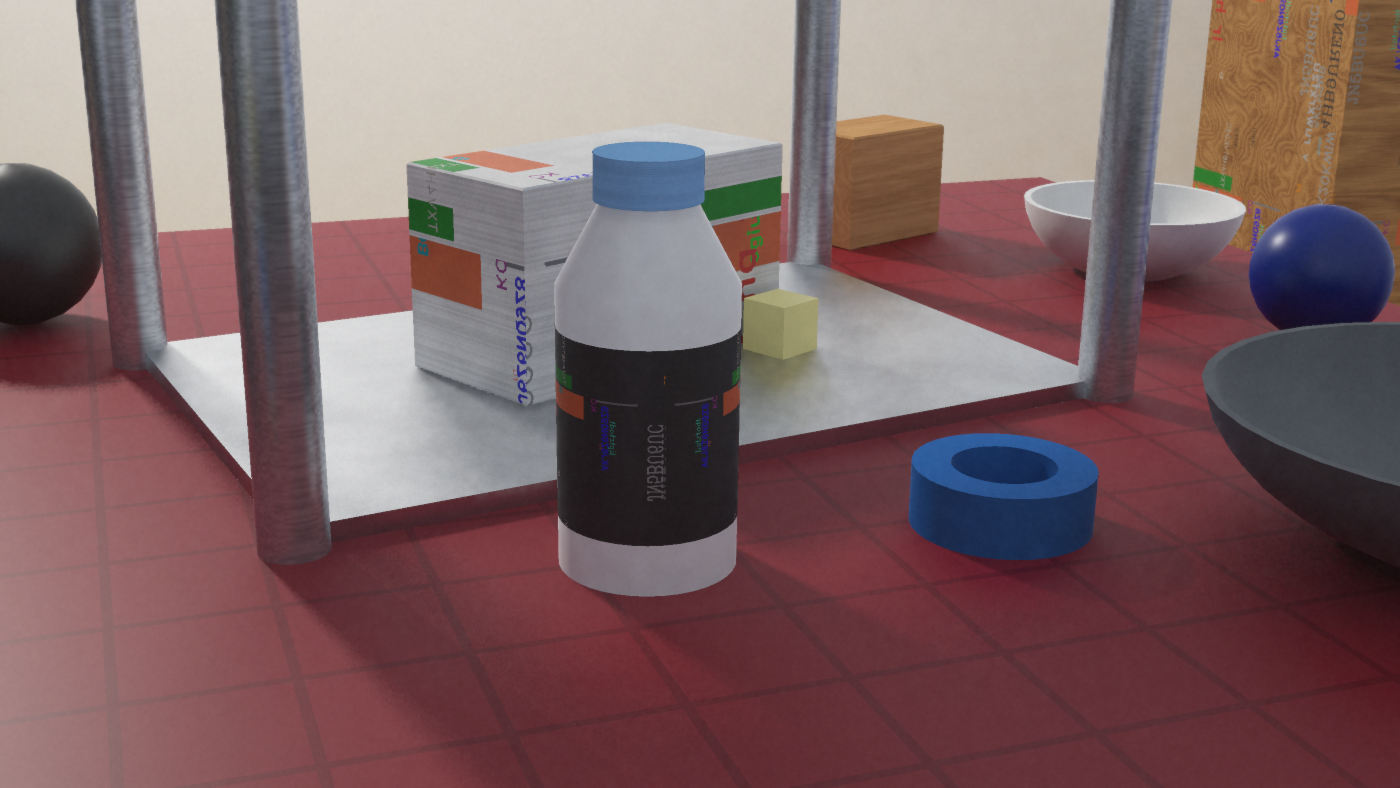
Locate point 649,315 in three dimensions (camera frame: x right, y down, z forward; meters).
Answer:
(-0.013, -0.020, 0.435)

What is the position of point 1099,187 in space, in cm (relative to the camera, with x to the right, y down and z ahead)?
(14.3, -7.4, 60.4)

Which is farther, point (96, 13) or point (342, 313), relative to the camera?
point (342, 313)

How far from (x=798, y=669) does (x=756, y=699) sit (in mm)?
19

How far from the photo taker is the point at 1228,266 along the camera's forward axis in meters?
0.824

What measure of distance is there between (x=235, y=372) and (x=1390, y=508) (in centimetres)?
40.0

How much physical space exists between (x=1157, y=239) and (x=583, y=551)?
396mm

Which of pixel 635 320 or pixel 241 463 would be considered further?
pixel 241 463

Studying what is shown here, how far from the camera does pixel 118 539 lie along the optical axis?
0.493 metres

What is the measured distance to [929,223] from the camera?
879mm

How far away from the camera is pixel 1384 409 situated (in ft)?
1.853

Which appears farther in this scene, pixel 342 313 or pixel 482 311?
pixel 342 313

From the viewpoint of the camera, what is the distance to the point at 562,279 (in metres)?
0.451

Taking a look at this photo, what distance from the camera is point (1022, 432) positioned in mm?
591

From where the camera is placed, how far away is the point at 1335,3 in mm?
2413

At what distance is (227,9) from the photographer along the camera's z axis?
1.411 ft

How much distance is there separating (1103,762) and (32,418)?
0.396 meters
